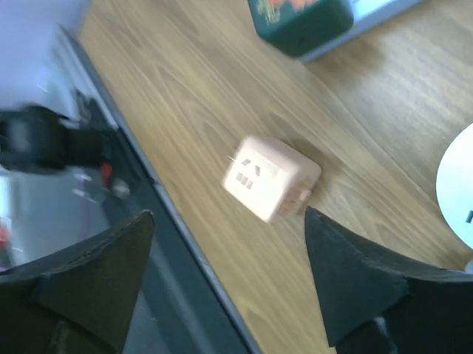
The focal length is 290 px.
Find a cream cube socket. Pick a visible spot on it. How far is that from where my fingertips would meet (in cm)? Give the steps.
Where the fingertips would meet: at (227, 216), depth ≈ 14.9 cm
Cream cube socket: at (271, 178), depth ≈ 23.3 cm
Ahead = object depth - fingertip depth = 23.3 - 14.9 = 8.4 cm
Right of the fingertips ≈ 3.2 cm
Down from the fingertips ≈ -1.9 cm
Distance = sqrt(ahead^2 + right^2 + down^2) = sqrt(8.4^2 + 3.2^2 + (-1.9)^2) = 9.2 cm
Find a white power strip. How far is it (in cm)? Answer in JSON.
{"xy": [370, 12], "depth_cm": 21.3}
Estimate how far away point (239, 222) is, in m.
0.325
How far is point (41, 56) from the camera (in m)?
0.588
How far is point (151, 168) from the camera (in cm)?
41.5
